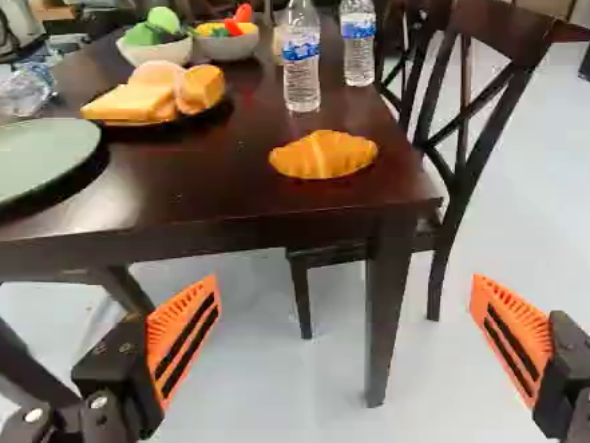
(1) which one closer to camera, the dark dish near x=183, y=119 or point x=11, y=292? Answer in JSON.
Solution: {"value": "dark dish near x=183, y=119"}
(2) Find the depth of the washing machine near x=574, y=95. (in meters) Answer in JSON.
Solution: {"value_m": null}
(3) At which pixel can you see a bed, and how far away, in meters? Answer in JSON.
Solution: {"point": null, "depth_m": null}
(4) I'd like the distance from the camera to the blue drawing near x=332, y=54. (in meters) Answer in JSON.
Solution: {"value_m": null}
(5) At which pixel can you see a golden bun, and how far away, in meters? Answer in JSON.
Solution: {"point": [200, 86], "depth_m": 0.569}
